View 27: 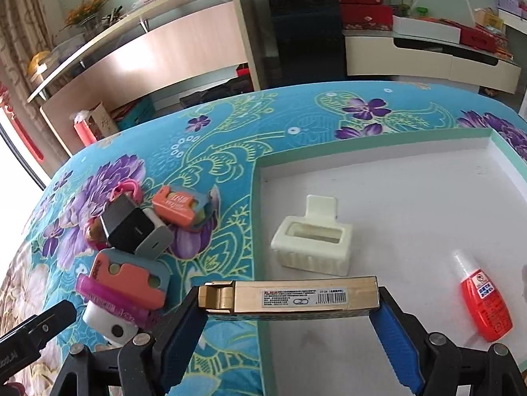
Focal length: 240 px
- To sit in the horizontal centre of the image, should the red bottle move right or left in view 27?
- left
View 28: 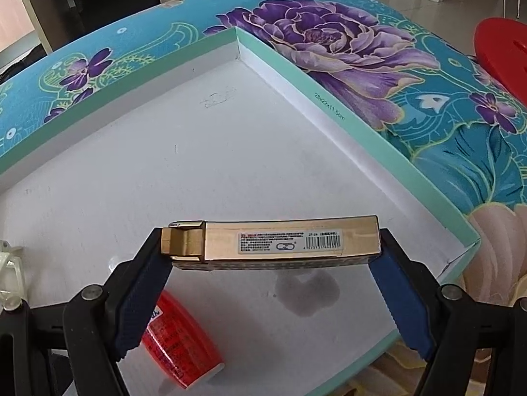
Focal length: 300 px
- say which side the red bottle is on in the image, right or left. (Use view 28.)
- left
